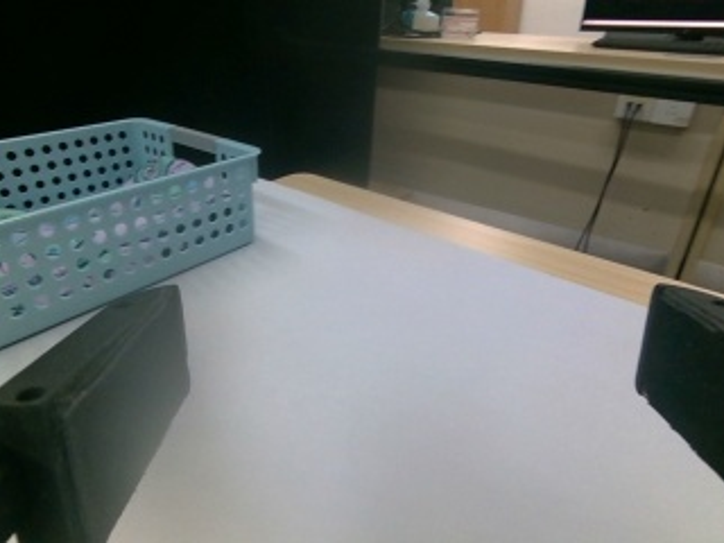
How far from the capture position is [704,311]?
0.260ft

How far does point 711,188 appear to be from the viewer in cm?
120.6

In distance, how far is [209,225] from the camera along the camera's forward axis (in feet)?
1.309

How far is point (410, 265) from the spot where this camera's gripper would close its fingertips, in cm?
29.9

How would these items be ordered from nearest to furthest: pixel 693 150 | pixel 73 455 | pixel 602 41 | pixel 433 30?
1. pixel 73 455
2. pixel 693 150
3. pixel 602 41
4. pixel 433 30

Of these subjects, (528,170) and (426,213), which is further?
(528,170)

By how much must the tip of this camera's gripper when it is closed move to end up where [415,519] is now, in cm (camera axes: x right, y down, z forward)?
(1.3, 10.0, 10.2)

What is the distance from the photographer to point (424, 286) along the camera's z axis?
383mm

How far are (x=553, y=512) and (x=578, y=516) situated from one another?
11 millimetres

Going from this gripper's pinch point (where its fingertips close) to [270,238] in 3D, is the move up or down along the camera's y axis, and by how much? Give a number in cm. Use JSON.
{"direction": "up", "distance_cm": 3.9}

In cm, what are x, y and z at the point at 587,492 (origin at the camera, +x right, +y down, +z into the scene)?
(10.5, 10.2, 22.5)

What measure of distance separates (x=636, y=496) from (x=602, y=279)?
0.251 m

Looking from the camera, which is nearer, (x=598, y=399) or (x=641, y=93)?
(x=598, y=399)

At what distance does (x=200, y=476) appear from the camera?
23.3cm

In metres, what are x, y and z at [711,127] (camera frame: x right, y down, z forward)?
(0.834, -0.343, 1.153)

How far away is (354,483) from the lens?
0.230m

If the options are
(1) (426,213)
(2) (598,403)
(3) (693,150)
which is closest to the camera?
(2) (598,403)

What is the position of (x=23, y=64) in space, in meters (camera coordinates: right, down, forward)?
(-0.474, -0.291, 0.688)

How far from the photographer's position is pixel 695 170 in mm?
1206

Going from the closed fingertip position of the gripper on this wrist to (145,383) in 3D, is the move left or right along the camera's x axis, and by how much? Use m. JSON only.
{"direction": "left", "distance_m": 0.044}

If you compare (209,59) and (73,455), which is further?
(209,59)

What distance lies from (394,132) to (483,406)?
148.6 cm

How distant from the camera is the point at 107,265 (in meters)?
0.345

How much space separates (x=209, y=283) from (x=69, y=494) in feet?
1.104

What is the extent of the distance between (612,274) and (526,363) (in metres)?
0.193

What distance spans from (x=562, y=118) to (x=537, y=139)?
0.284 ft

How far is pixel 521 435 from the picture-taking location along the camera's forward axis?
25.5 cm
